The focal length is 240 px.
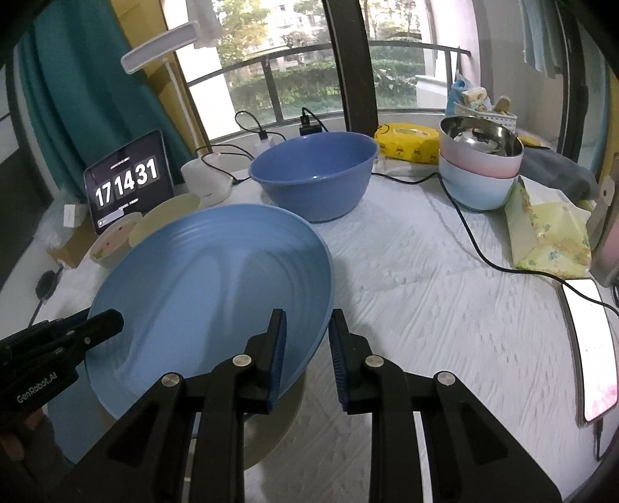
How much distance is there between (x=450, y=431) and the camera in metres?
0.04

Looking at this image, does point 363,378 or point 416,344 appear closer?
point 363,378

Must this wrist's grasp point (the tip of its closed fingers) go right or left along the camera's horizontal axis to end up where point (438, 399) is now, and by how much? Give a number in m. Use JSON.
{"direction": "right", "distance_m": 0.040}

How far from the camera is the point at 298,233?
0.570ft

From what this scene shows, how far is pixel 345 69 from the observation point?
0.41 m

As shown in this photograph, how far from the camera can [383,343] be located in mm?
175

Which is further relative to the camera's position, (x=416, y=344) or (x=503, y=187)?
(x=503, y=187)

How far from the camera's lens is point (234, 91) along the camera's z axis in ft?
5.10

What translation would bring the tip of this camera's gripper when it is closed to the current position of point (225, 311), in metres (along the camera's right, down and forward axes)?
(-0.058, 0.005, 0.028)

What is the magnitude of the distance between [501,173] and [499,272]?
109 mm

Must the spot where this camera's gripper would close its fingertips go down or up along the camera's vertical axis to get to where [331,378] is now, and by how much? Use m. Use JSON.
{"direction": "down", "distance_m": 0.060}

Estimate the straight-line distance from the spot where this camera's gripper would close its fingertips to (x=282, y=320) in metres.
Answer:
0.02

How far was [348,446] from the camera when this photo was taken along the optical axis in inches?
4.74

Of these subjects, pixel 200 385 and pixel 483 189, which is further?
pixel 483 189

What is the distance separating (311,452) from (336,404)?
4.2cm

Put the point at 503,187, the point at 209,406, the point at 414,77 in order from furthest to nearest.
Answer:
the point at 414,77 > the point at 503,187 > the point at 209,406

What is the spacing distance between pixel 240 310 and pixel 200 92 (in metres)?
2.12

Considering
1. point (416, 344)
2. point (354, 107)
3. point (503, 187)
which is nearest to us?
point (416, 344)

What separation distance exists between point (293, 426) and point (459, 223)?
0.28m

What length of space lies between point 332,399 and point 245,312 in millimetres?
91

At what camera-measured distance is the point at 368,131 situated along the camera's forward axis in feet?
1.61

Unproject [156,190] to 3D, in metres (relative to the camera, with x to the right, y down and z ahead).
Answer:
(-0.319, -0.131, 0.424)

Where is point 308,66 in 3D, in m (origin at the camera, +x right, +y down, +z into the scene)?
(0.018, -1.454, 1.447)

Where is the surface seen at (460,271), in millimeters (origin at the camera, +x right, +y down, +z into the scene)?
(155, 19, 202)

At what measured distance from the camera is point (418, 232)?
0.26 m

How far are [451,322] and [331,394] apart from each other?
116 millimetres

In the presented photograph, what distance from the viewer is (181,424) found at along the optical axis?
51 millimetres
